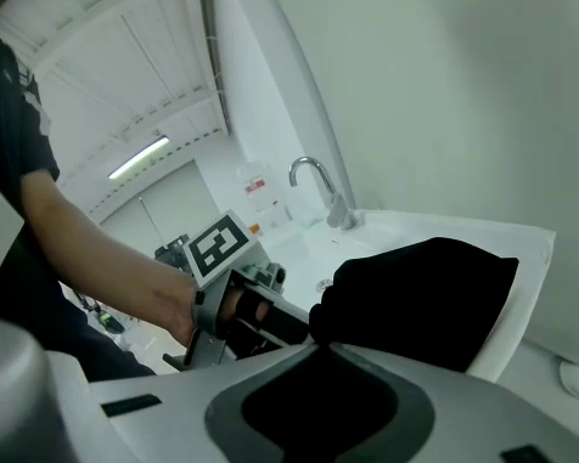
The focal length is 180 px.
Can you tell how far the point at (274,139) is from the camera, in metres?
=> It's 1.068 metres away.
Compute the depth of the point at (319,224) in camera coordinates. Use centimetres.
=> Approximately 76.7 centimetres.
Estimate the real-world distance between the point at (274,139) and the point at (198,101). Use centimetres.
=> I'd say 220.7 centimetres.
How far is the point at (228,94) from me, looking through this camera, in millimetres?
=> Somewhere near 2058 millimetres.
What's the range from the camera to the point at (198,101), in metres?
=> Somewhere near 2.333 metres.
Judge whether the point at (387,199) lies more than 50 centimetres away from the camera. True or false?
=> true
